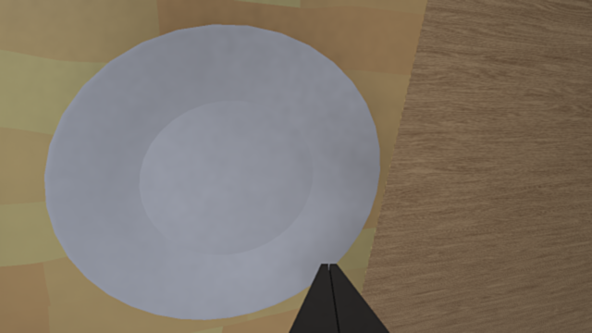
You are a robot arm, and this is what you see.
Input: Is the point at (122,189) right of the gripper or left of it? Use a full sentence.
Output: To grasp the point at (122,189), the jaws have to slide left.
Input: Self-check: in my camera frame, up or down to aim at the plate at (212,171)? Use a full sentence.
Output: The gripper, to aim squarely at the plate, must move in the image up.
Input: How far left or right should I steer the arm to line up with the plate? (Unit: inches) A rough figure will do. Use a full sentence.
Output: The lateral move that lines the hand up with the plate is 3 in to the left.
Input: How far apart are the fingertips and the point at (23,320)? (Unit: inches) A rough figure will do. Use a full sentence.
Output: The straight-line distance between the gripper tips and the point at (23,320) is 10 in.
